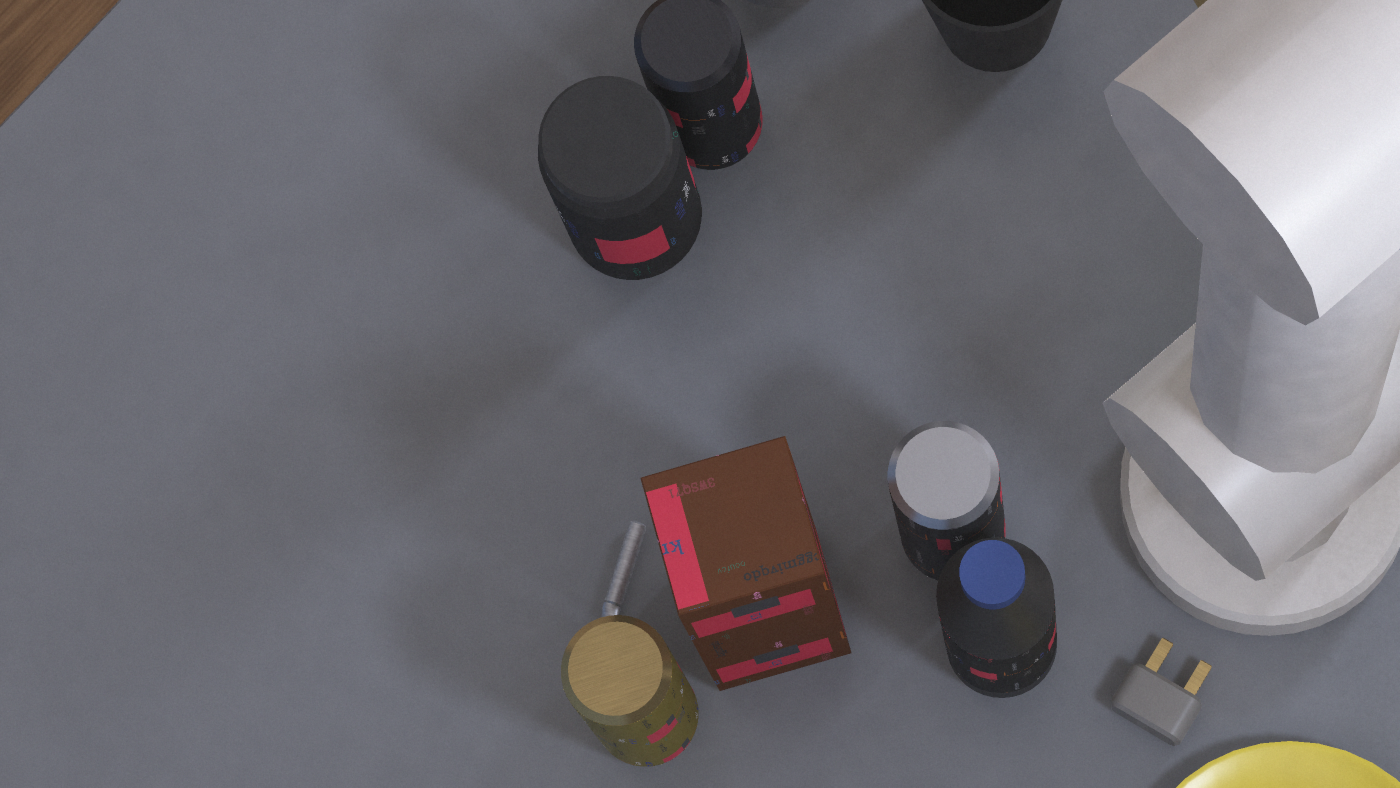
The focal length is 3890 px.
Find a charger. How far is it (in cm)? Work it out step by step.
Pixel: (1159, 698)
Edge pixels: (1130, 669), (1199, 710)
Apparent span = √((1199 − 1130)² + (710 − 669)²) = 80 px
Actual span ≈ 4.0 cm
Depth = focal length × actual span / apparent span = 3890 × 4.0 / 80 = 194.5 cm
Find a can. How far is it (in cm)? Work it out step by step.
Pixel: (630, 690)
Edge pixels: (585, 721), (675, 661)
Apparent span = √((675 − 585)² + (721 − 661)²) = 108 px
Actual span ≈ 5.1 cm
Depth = focal length × actual span / apparent span = 3890 × 5.1 / 108 = 183.7 cm
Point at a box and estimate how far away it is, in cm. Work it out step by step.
Pixel: (746, 563)
Edge pixels: (671, 586), (819, 544)
Apparent span = √((819 − 671)² + (586 − 544)²) = 154 px
Actual span ≈ 7.0 cm
Depth = focal length × actual span / apparent span = 3890 × 7.0 / 154 = 176.8 cm
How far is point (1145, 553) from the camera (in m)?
1.922
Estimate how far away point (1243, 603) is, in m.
1.909
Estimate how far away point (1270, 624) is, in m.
1.909
